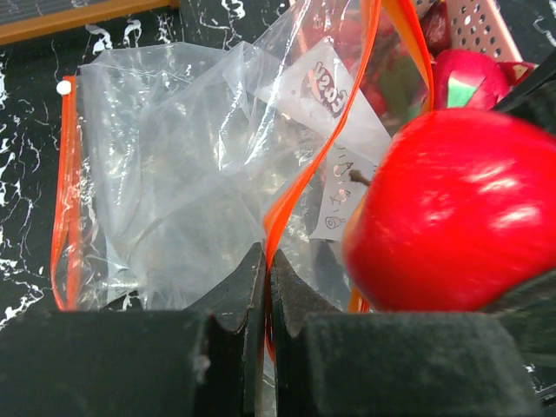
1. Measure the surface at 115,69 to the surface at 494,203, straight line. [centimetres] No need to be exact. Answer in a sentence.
The distance separating the surface at 115,69 and the surface at 494,203 is roughly 42 cm.
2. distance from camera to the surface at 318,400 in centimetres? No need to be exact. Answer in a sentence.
The camera depth at the surface at 318,400 is 3 cm.
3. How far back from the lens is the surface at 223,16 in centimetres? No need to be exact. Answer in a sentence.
Seen from the camera, the surface at 223,16 lies at a depth of 42 cm.
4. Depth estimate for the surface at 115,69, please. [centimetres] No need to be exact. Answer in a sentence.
The surface at 115,69 has a depth from the camera of 39 cm.
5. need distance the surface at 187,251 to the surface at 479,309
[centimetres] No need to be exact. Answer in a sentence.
The segment joining the surface at 187,251 and the surface at 479,309 has a length of 28 cm.
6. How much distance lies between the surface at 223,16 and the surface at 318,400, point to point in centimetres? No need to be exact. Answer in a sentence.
The actual distance between the surface at 223,16 and the surface at 318,400 is close to 48 cm.
